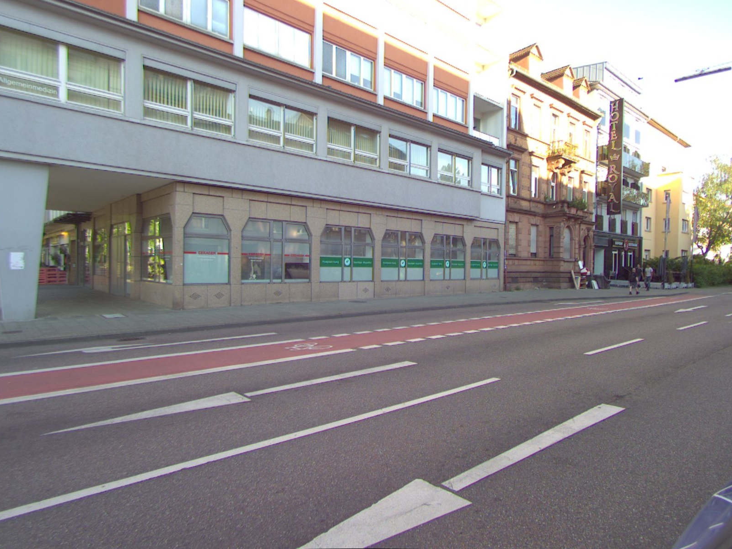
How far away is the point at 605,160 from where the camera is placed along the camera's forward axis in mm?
36520

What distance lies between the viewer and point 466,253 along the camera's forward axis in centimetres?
2475

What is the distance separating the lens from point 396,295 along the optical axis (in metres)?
20.7

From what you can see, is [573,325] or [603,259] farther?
[603,259]

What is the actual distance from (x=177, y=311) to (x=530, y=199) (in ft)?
76.1

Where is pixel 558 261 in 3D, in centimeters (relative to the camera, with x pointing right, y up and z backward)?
(1267, 84, -3001)

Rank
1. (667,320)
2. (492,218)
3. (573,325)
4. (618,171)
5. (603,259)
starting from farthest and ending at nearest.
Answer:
(603,259)
(618,171)
(492,218)
(667,320)
(573,325)

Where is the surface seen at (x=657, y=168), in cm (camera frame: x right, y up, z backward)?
(2908, 1015, -4532)

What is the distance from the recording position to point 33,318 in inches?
468

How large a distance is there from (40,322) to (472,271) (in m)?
19.9

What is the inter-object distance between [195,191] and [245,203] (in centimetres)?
180

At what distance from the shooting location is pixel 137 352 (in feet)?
27.9

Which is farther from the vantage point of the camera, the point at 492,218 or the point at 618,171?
the point at 618,171

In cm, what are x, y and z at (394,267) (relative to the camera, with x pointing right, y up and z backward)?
(130, 31, -2115)

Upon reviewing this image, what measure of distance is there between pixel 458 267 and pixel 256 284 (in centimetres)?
1195

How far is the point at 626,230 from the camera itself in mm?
40403

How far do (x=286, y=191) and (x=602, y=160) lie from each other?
1167 inches

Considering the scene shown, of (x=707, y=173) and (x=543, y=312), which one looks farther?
(x=707, y=173)

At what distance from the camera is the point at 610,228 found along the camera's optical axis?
37693 mm

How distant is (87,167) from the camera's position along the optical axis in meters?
12.6

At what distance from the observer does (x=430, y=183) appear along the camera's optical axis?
71.9ft

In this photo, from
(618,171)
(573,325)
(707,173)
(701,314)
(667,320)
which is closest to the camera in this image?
(573,325)

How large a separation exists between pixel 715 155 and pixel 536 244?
29.9m
